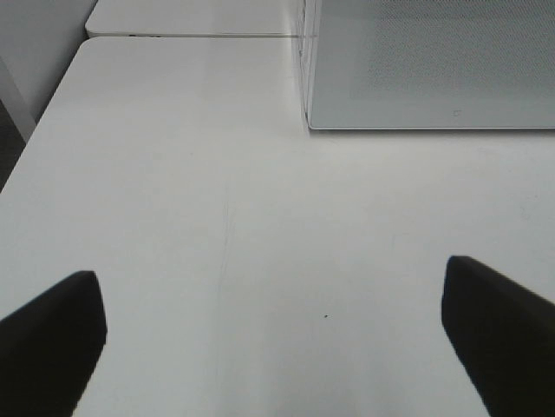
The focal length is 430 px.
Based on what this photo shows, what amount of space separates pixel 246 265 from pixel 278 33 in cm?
44.1

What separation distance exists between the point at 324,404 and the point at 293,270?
0.123m

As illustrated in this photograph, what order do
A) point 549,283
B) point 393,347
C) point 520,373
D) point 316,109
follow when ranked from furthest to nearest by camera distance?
1. point 316,109
2. point 549,283
3. point 393,347
4. point 520,373

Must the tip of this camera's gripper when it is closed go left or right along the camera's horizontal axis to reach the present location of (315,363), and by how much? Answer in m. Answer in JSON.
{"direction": "right", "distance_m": 0.033}

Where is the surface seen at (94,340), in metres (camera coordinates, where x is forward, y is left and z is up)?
(0.114, 0.048, -0.040)

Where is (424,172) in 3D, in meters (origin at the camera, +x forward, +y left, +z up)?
(0.513, -0.177, 0.020)

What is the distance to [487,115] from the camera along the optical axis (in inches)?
20.95

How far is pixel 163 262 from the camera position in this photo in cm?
42.7

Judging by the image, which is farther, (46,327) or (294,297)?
(294,297)

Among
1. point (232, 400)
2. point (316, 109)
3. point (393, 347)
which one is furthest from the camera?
point (316, 109)

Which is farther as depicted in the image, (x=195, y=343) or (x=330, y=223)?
(x=330, y=223)

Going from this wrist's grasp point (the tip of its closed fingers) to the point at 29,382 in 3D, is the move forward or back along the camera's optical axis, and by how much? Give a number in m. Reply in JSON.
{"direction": "back", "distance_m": 0.033}

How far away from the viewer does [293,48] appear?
68.6cm

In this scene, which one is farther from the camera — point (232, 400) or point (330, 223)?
point (330, 223)

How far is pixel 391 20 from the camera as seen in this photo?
436 millimetres

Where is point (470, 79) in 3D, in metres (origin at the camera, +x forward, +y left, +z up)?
(0.492, -0.222, 0.125)

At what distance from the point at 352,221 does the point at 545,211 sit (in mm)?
214

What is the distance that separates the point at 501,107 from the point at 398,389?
0.358m

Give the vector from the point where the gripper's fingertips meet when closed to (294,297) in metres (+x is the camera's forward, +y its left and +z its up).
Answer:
(0.284, -0.018, -0.070)

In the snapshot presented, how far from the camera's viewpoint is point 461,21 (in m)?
0.440

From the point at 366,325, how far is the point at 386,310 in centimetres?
2.5

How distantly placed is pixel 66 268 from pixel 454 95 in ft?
1.522

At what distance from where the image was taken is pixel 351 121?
530 mm

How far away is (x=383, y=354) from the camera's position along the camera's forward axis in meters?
0.372

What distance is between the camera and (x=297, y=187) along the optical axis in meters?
0.496

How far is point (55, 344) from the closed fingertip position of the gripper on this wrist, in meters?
0.055

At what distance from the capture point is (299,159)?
0.525 m
